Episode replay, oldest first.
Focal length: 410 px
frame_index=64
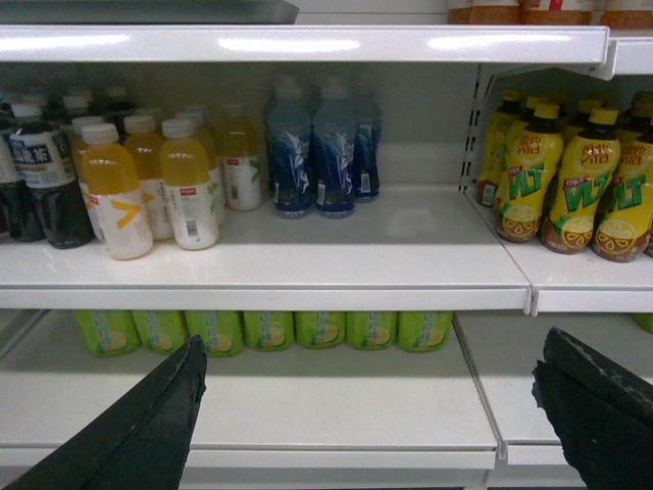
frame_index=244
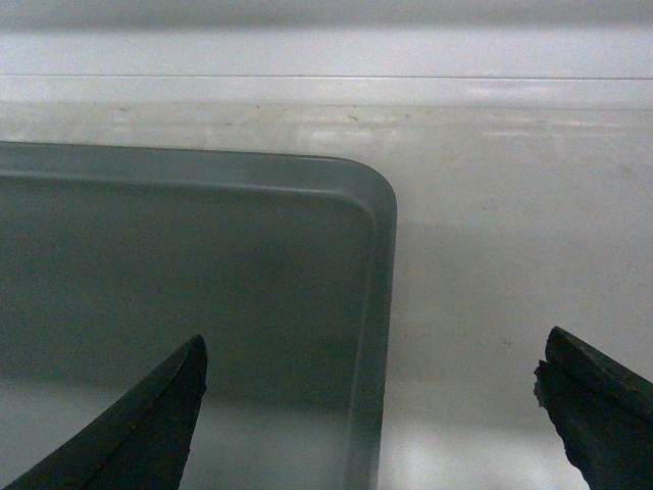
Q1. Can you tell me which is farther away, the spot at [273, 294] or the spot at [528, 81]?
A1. the spot at [528, 81]

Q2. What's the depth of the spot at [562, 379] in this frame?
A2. 8.9 cm

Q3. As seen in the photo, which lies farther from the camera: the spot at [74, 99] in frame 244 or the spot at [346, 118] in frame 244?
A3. the spot at [74, 99] in frame 244

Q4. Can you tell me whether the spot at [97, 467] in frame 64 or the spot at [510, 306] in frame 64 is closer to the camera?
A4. the spot at [97, 467] in frame 64

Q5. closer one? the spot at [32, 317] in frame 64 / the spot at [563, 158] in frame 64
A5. the spot at [563, 158] in frame 64

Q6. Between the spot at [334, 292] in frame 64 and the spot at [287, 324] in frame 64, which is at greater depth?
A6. the spot at [287, 324] in frame 64

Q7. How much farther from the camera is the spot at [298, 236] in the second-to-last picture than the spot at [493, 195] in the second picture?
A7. 45.5 cm

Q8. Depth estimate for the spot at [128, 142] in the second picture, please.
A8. 27.1 cm

